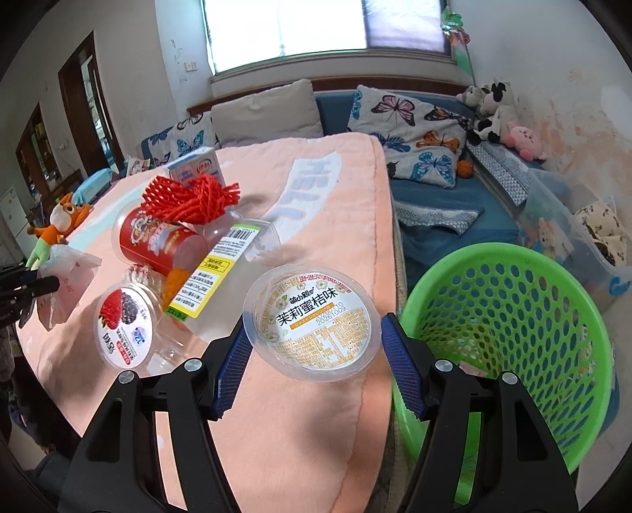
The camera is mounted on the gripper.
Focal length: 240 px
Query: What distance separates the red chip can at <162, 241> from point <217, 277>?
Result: 9.8 cm.
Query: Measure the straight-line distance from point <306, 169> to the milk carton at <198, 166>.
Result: 21.5 cm.
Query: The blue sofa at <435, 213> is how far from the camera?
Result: 77.1 cm.
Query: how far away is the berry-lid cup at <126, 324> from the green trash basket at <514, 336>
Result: 47.1 cm.
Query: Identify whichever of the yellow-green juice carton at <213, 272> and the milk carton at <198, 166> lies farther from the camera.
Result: The milk carton.
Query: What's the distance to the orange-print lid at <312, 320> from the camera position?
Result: 11.7 cm.
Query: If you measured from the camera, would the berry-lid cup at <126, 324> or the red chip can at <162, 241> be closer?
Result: The berry-lid cup.
